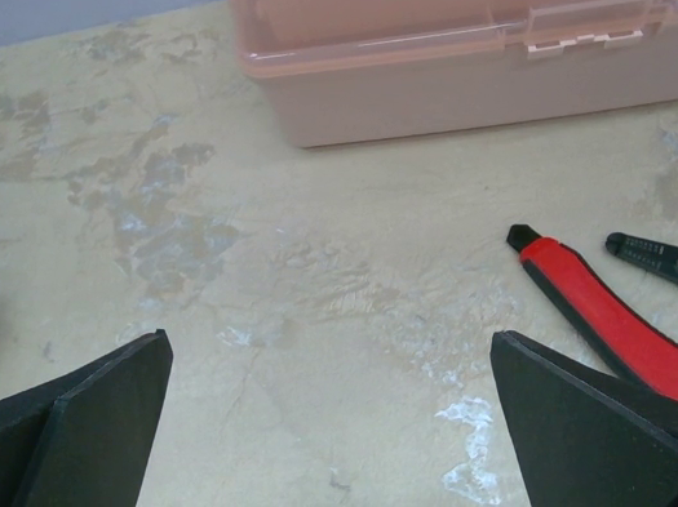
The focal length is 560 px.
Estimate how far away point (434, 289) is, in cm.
38.2
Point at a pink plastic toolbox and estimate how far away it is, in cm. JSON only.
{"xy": [448, 9], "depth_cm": 33.7}
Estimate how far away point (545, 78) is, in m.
0.374
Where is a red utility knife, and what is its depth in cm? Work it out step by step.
Location: (642, 355)
Edge pixels: (592, 346), (627, 306)
Span in pixels = √((627 - 592)² + (346 - 306)²) = 53 px
True span ≈ 3.2 cm
Distance from the camera = focal length × true span / span in pixels = 560 × 3.2 / 53 = 33.8 cm
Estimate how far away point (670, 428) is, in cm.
7.5
